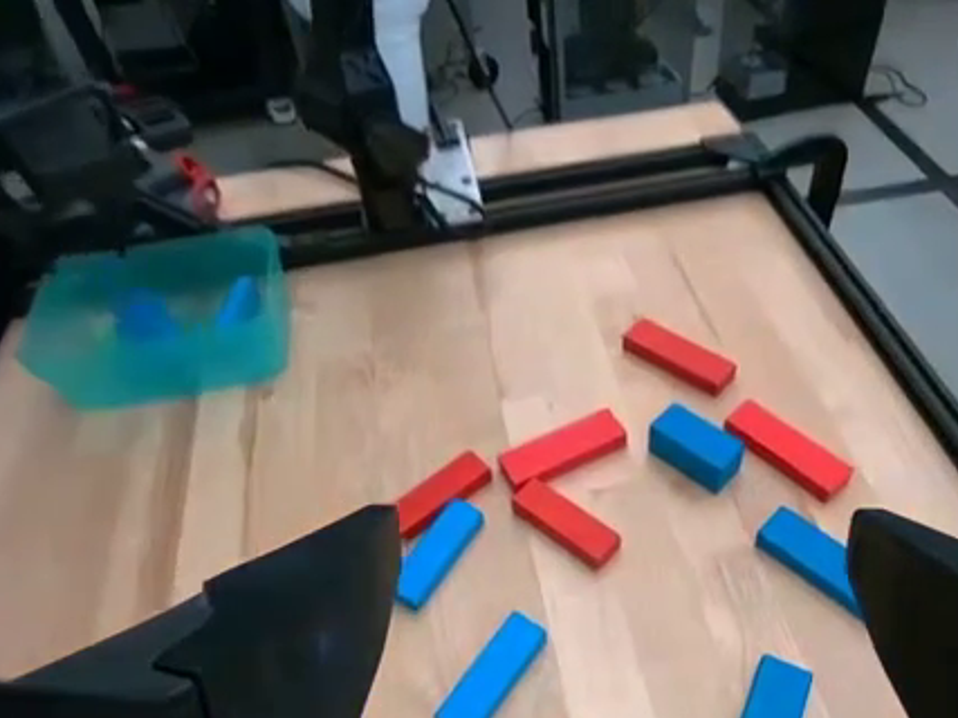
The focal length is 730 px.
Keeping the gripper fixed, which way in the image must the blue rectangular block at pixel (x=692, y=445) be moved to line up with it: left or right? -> left
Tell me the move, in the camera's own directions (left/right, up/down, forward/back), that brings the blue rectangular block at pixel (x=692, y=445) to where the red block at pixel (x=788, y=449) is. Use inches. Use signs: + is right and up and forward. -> (+2.7, -0.1, +0.5)
